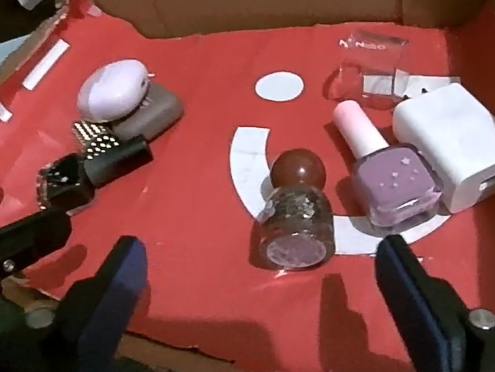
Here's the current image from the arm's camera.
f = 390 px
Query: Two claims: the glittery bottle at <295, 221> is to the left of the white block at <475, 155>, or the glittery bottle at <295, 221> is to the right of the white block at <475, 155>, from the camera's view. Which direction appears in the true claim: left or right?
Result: left
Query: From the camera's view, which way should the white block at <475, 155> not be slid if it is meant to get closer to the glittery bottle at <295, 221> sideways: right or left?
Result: right
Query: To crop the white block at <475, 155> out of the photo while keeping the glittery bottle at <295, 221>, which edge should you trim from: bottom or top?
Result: top
